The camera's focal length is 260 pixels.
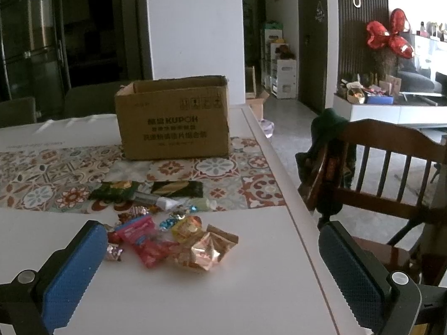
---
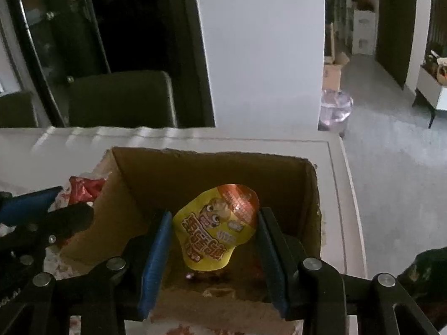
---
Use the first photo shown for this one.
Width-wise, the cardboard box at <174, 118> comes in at 227mm.
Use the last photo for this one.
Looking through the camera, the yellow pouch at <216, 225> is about 109mm away.
